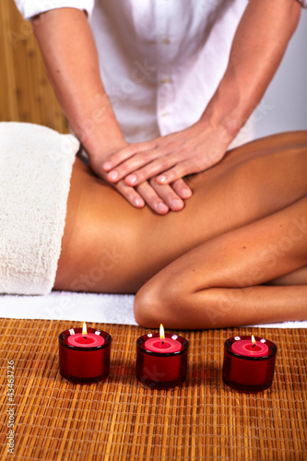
the red glass candle holder at column 249, row 367 camera depth = 986 mm
the spot at column 136, row 186 z distance from camera = 1217 mm
Euclidean the spot at column 39, row 239–the red glass candle holder at column 249, row 367 = 323 mm
camera-to-spot at column 39, row 239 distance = 1145 mm
camera range to the spot at column 304, row 394 = 1006 mm
